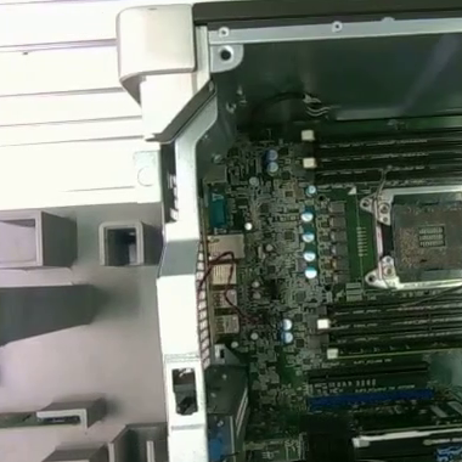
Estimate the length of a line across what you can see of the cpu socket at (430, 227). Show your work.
Physical size ≈ 7.4 cm
Opposite edges: (428, 186), (435, 285)
Size in the image = √((435 - 428)² + (285 - 186)²) = 99 px
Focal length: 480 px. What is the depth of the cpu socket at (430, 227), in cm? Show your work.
Depth = focal length · physical size / size in the image = 480 · 7.4 / 99 = 35.9 cm
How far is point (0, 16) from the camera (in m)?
0.38
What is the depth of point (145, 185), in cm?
22.2
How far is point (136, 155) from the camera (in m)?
0.22
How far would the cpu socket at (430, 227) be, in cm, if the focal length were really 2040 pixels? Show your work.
Depth = focal length · physical size / size in the image = 2040 · 7.4 / 99 = 152.5 cm
